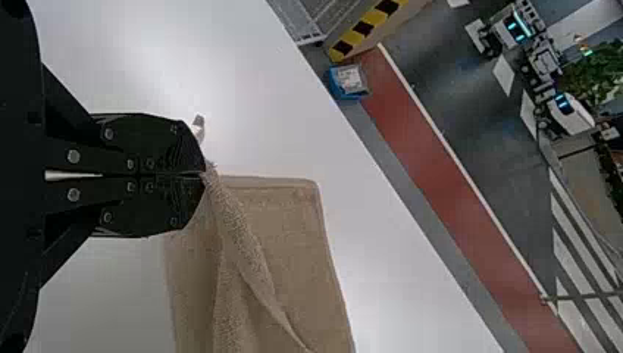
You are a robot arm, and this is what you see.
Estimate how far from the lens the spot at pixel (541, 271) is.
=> 3.23 m
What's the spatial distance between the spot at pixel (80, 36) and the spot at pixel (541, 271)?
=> 4.06 m
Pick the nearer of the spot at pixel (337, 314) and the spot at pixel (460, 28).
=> the spot at pixel (337, 314)
